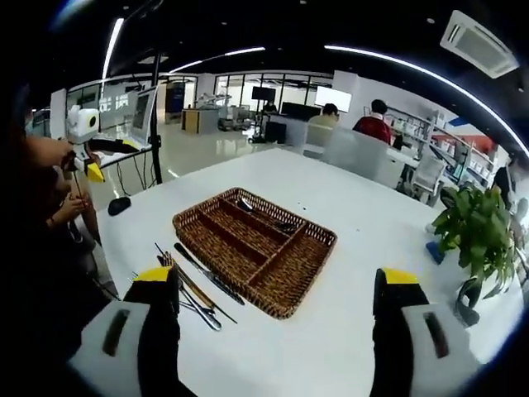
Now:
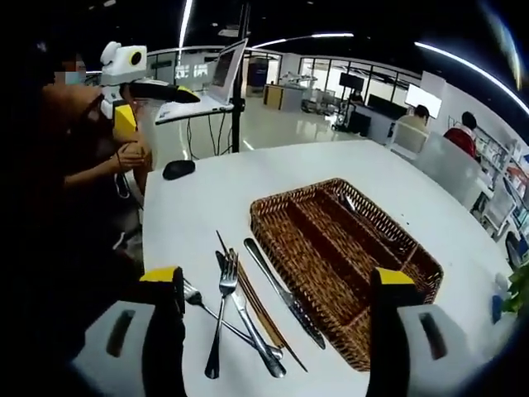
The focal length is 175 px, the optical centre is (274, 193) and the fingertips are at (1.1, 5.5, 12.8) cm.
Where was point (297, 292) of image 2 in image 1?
[215, 270]
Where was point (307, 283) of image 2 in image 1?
[220, 263]
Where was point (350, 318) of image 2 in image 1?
[258, 280]
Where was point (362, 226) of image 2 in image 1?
[255, 218]
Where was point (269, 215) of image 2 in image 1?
[188, 225]
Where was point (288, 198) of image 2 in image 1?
[197, 209]
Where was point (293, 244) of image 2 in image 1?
[206, 240]
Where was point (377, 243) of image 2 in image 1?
[268, 227]
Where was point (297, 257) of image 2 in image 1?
[210, 248]
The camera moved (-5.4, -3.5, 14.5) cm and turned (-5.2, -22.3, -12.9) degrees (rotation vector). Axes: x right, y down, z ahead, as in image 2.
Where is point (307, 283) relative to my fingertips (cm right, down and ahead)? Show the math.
Match in image 1: (220, 263)
Lens distortion: too large to triangulate
Depth by eye ≈ 24.4 cm
Right of the camera ≈ 5.2 cm
Down from the camera ≈ 14.1 cm
From the fingertips = (right, down, depth) − fingertips = (5.2, 14.1, 24.4) − (1.1, 5.5, 12.8) = (4.1, 8.6, 11.6) cm
Between the fingers? no
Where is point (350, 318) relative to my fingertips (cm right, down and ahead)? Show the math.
Match in image 1: (258, 280)
Lens distortion: too large to triangulate
Depth by eye ≈ 19.4 cm
Right of the camera ≈ 11.4 cm
Down from the camera ≈ 18.7 cm
From the fingertips = (right, down, depth) − fingertips = (11.4, 18.7, 19.4) − (1.1, 5.5, 12.8) = (10.3, 13.2, 6.6) cm
Between the fingers? no
